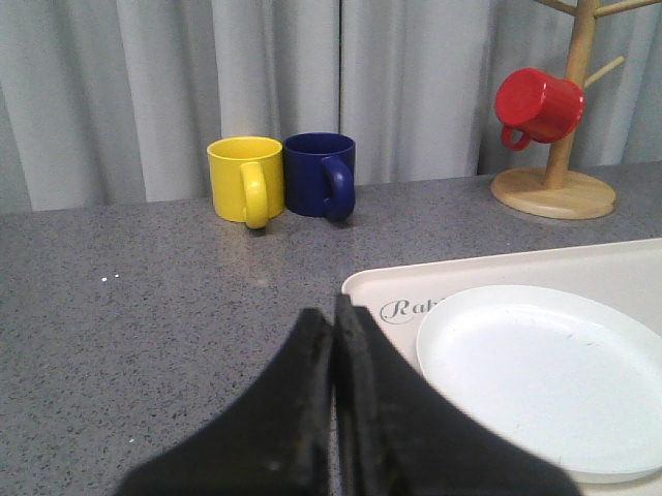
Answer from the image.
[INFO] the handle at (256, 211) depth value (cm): 55.1
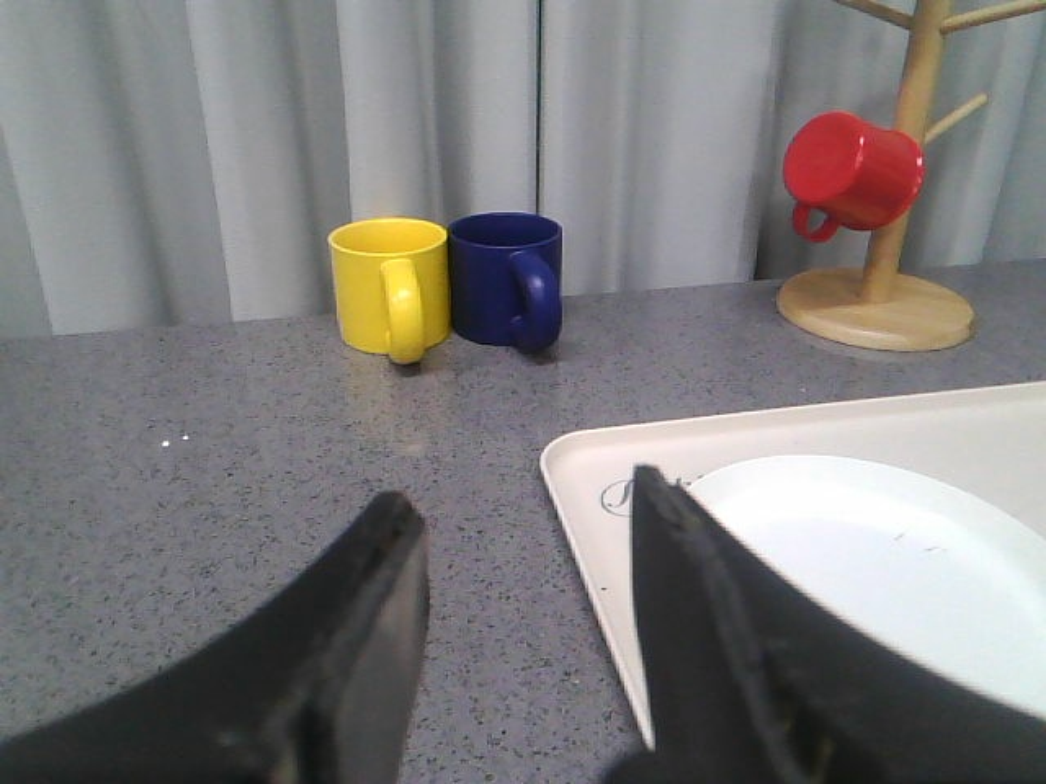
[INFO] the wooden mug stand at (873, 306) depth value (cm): 64.9
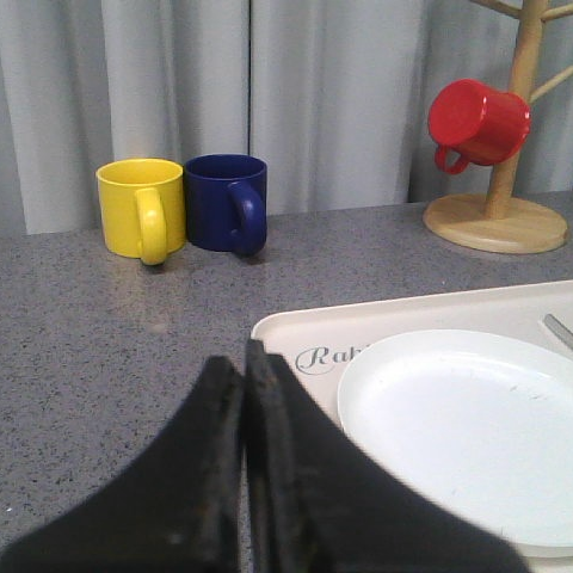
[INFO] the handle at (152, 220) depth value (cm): 54.5
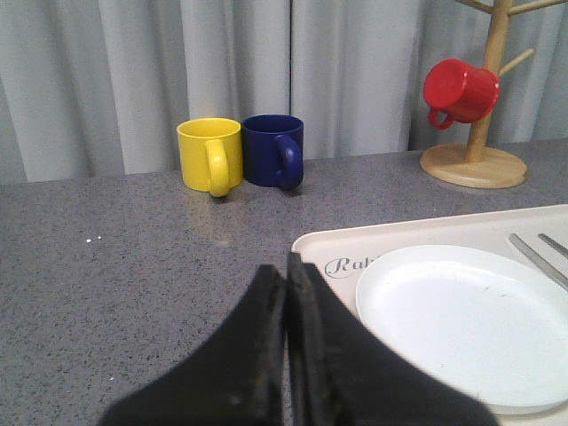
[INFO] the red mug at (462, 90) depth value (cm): 53.4
